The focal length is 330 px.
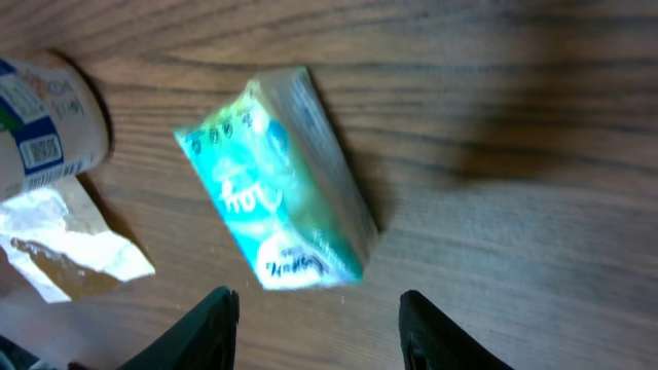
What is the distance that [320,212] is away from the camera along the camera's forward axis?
107mm

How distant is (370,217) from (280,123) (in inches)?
2.09

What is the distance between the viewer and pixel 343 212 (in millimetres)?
114

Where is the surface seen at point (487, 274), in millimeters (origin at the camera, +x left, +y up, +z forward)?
(-58, -33, 119)

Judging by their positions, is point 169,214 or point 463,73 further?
point 169,214

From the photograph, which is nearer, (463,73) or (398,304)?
(463,73)

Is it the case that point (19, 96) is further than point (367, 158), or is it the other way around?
point (19, 96)

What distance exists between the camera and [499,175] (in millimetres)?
103

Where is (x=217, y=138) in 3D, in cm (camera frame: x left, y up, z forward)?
(3.4, 1.4, 10.6)

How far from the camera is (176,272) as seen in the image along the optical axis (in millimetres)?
216

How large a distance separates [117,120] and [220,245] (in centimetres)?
8.5

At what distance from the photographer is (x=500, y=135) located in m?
0.098

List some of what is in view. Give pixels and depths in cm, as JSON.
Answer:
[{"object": "packet", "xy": [283, 185], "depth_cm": 10.4}]

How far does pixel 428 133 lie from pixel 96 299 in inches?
13.11

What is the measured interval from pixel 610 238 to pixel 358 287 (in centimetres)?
9.2

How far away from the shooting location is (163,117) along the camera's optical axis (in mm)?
158

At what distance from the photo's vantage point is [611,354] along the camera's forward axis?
4.40 inches

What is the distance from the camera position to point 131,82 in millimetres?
157
